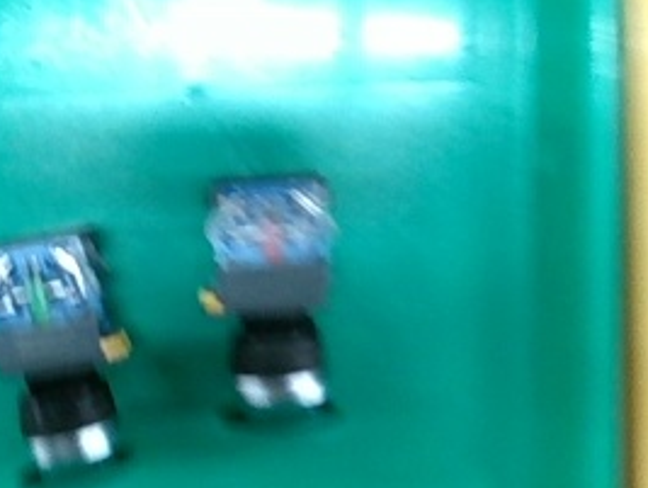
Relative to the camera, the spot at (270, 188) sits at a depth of 28.0 cm.
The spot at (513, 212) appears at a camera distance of 30.7 cm.
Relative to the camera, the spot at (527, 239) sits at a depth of 30.9 cm.
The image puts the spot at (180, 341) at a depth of 30.5 cm.
